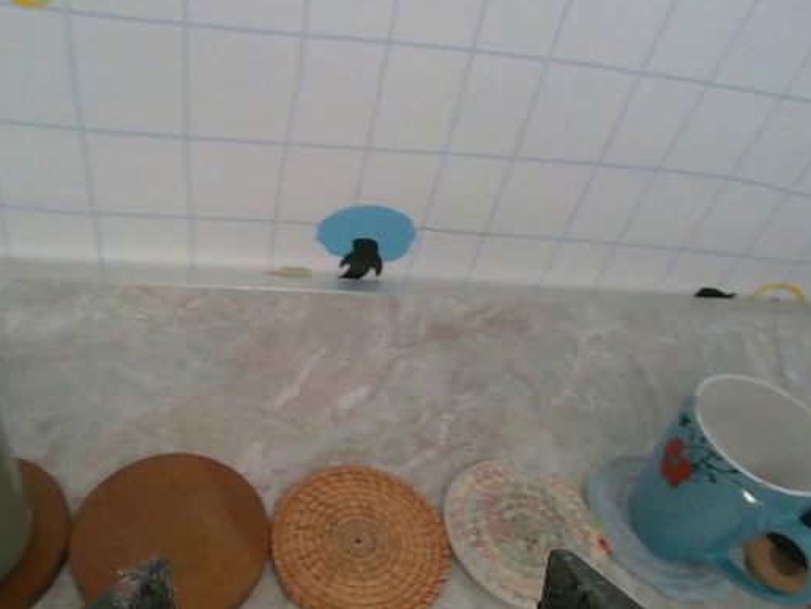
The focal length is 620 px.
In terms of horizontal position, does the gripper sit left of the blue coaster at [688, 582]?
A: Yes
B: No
A
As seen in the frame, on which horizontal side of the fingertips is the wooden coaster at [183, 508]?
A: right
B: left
B
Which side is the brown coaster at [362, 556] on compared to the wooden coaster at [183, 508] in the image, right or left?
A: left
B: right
B
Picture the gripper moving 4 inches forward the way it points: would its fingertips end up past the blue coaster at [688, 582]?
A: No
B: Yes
A
